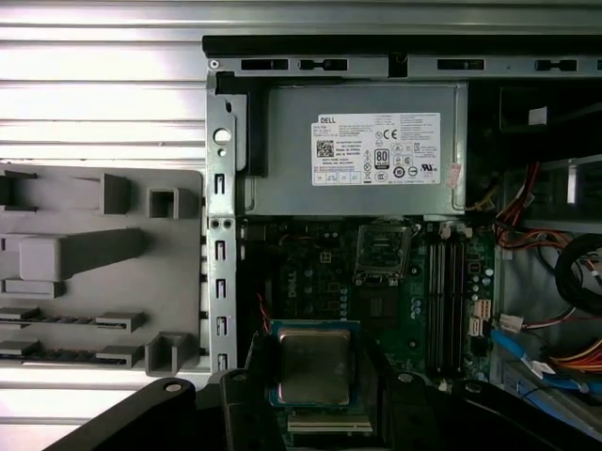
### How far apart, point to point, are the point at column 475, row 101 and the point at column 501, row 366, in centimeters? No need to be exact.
28 centimetres.

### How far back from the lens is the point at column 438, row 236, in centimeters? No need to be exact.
36 centimetres.

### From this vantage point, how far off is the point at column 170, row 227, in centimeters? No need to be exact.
38 centimetres.

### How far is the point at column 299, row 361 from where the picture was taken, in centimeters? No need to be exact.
15 centimetres.

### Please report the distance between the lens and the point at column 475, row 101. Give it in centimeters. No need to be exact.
25 centimetres.

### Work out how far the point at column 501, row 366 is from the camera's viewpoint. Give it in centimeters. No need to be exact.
39 centimetres.

